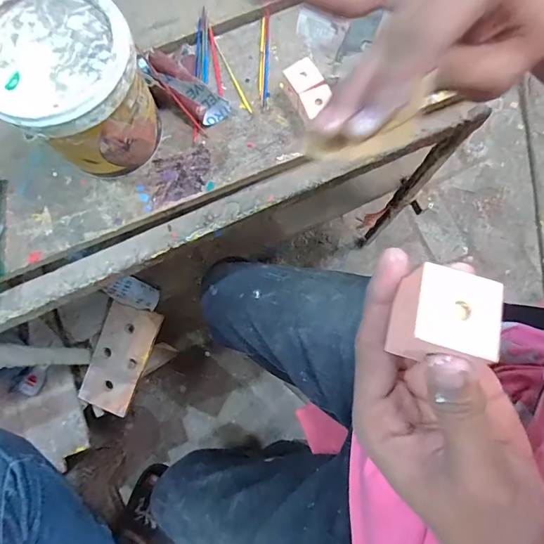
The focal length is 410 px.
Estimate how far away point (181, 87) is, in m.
0.414
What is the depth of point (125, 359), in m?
0.690
